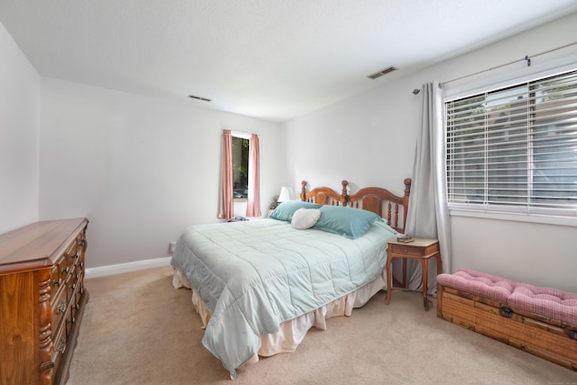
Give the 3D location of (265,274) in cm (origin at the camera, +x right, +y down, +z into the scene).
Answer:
(-16, 59, 180)

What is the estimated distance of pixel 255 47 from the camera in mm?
2350

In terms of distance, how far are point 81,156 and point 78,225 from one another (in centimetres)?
142

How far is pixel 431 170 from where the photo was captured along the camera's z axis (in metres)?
2.68

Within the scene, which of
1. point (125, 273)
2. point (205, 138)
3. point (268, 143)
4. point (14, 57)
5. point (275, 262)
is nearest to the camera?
point (275, 262)

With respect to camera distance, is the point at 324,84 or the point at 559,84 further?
the point at 324,84

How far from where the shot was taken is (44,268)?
124 centimetres

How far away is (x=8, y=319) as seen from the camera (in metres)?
1.20

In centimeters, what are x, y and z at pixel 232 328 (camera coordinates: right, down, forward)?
(-36, 86, 158)

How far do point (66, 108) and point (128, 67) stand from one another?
113 centimetres

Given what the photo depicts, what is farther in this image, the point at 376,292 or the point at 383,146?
the point at 383,146

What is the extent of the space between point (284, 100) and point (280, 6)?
6.49 ft

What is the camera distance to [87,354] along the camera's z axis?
5.96 feet

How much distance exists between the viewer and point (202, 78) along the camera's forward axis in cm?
301

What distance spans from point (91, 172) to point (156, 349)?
2600 millimetres

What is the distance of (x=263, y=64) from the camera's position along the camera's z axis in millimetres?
2666

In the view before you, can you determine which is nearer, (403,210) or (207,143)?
(403,210)

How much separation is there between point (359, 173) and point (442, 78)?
1447 millimetres

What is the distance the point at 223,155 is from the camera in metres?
4.32

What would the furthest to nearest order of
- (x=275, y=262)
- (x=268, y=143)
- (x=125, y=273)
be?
(x=268, y=143), (x=125, y=273), (x=275, y=262)

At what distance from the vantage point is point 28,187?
105 inches

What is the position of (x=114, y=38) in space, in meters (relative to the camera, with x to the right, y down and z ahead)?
(-1.54, -1.36, 2.20)

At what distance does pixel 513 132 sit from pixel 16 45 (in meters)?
4.64
